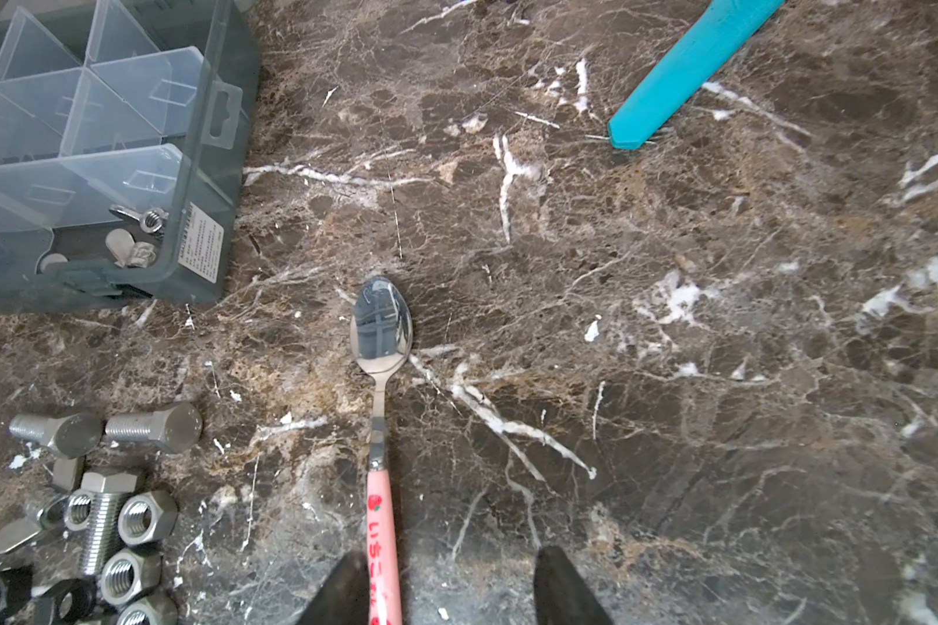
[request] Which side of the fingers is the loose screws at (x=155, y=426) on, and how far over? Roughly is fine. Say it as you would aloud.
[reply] Sixteen centimetres to the left
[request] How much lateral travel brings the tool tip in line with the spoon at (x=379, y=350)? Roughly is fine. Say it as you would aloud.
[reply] Four centimetres to the left
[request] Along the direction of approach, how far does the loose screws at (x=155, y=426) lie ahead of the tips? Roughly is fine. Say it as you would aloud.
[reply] Eleven centimetres
